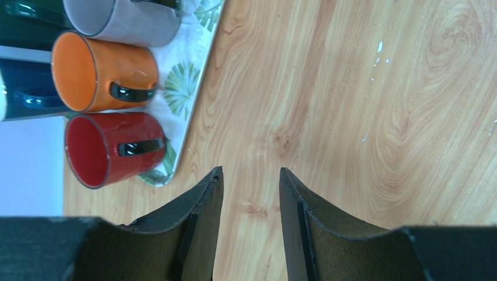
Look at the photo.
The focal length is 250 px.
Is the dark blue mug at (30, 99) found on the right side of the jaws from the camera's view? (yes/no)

No

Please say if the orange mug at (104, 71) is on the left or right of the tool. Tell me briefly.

Should be left.

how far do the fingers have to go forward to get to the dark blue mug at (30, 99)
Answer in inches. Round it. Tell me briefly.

6 in along the approach axis.

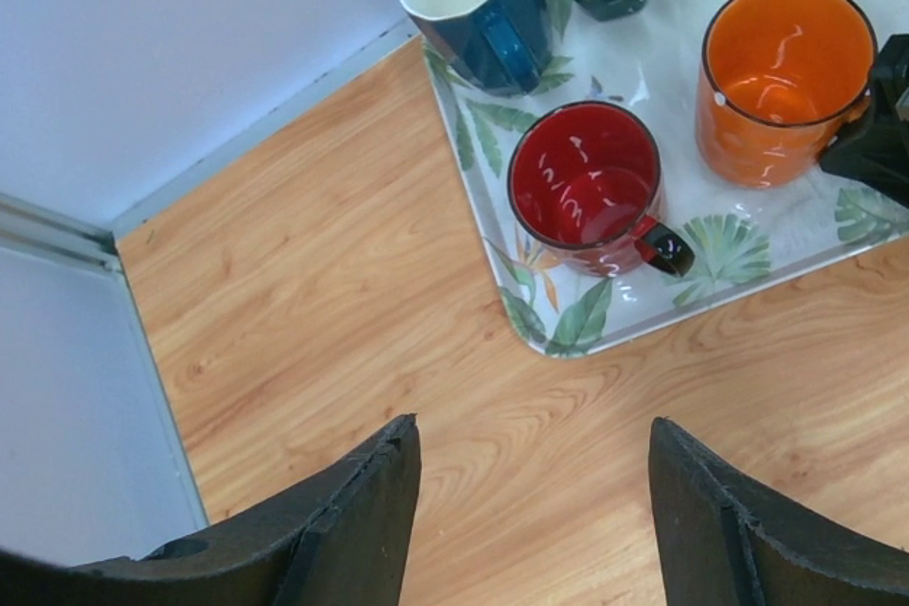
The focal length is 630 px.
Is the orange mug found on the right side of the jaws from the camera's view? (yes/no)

Yes

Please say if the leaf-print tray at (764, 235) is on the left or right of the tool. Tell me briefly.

Should be right.

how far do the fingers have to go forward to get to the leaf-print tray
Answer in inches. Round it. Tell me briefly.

9 in along the approach axis.

